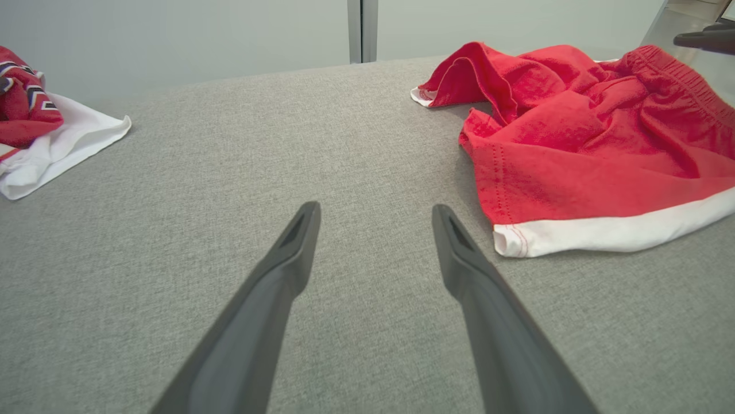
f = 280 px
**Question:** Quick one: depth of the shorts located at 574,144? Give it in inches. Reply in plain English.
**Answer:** The camera is 8.7 inches from the shorts located at 574,144.

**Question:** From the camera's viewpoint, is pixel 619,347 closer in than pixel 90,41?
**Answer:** Yes

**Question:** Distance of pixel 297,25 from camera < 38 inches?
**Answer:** Yes

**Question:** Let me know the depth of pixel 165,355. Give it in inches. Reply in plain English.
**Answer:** Maybe 5.2 inches.

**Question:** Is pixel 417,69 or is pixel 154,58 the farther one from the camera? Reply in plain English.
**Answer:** I think pixel 154,58.

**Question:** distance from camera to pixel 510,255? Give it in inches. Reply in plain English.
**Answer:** The camera is 6.5 inches from pixel 510,255.

